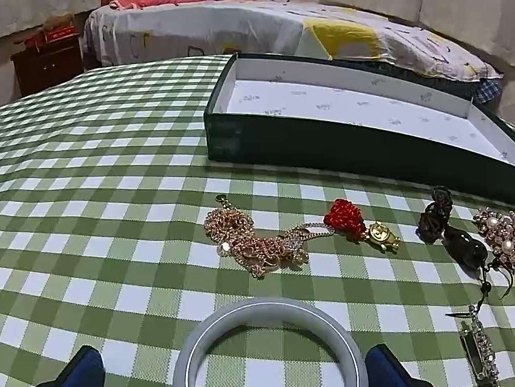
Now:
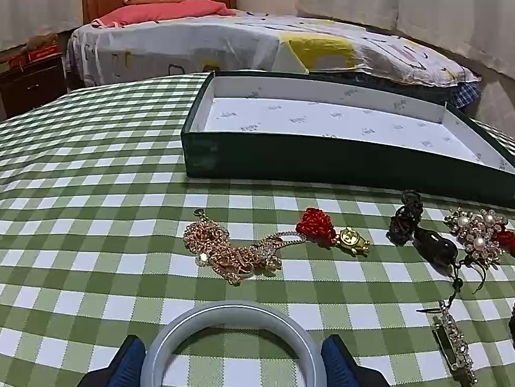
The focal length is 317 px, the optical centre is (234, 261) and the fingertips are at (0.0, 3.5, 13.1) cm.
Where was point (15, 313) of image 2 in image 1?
[22, 300]
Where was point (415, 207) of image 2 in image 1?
[446, 204]
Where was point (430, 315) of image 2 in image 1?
[459, 320]
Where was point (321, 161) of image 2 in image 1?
[348, 150]
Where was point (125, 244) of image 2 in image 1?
[141, 229]
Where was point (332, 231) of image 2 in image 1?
[362, 225]
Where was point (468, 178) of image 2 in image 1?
[495, 177]
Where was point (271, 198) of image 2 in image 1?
[297, 187]
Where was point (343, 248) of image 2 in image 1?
[372, 244]
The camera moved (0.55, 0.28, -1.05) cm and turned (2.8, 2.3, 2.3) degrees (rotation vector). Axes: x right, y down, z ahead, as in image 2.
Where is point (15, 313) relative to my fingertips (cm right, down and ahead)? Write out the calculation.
Match in image 1: (22, 300)
Lens distortion: too large to triangulate
Estimated depth ≈ 13.6 cm
Right of the camera ≈ -11.5 cm
Down from the camera ≈ 2.8 cm
From the fingertips = (right, down, depth) - fingertips = (-11.5, 2.8, 13.6) - (0.0, 3.5, 13.1) = (-11.5, -0.7, 0.5) cm
Would the fingertips close on that exact spot? no
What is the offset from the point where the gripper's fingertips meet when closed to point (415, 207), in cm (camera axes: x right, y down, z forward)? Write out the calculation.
Match in image 1: (446, 204)
Lens distortion: too large to triangulate
Estimated depth ≈ 17.8 cm
Right of the camera ≈ 11.7 cm
Down from the camera ≈ -3.4 cm
From the fingertips = (right, down, depth) - fingertips = (11.7, -3.4, 17.8) - (0.0, 3.5, 13.1) = (11.7, -6.9, 4.7) cm
Would the fingertips close on that exact spot? no
